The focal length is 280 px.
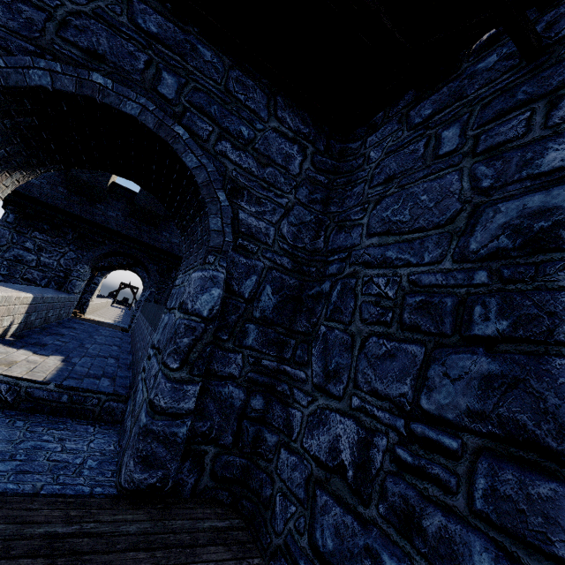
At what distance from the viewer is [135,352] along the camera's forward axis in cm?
777

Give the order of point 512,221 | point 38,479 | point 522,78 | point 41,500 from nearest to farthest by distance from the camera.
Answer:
point 512,221 → point 522,78 → point 41,500 → point 38,479

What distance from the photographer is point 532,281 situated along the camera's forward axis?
76.0 inches

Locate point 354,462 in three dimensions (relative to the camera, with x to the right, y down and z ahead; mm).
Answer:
(659, 1646, 2588)

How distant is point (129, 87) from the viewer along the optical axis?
3.43 meters

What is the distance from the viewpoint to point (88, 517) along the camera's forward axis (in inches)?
107

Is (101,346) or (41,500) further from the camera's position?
(101,346)

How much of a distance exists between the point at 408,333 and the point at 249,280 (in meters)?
2.24

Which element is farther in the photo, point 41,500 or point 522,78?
point 41,500

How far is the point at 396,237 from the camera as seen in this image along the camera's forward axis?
10.4 ft

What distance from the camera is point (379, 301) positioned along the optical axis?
120 inches

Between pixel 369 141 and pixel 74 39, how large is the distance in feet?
12.9

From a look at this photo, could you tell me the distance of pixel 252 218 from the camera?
4.11 metres

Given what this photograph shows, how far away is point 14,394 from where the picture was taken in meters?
4.30

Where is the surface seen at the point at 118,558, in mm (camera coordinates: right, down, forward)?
(-1387, 2337, 2393)

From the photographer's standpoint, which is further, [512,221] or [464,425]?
[512,221]

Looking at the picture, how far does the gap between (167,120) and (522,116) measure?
3.71 m

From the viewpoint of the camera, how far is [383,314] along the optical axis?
115 inches

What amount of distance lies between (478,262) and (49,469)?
4.94 m

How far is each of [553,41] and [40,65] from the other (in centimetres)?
490

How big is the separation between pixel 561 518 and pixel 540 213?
6.11 ft

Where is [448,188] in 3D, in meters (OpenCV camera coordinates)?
(1.65, -0.93, 2.81)

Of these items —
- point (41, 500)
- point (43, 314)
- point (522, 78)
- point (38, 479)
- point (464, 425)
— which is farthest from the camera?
point (43, 314)
